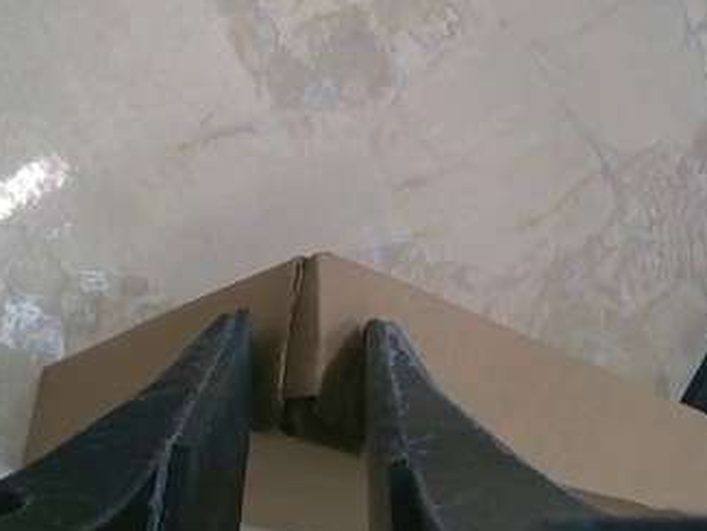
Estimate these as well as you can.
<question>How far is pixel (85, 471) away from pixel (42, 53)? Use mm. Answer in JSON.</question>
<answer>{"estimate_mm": 215}</answer>
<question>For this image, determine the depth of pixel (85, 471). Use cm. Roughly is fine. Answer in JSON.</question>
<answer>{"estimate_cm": 8}</answer>
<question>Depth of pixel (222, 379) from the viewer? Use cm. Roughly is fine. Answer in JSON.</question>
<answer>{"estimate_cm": 12}</answer>
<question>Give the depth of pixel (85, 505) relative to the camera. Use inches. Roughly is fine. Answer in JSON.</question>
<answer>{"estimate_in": 3}</answer>
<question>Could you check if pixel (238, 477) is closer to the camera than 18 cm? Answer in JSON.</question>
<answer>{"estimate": true}</answer>
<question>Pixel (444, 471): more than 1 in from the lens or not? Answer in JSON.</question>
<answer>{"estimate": true}</answer>
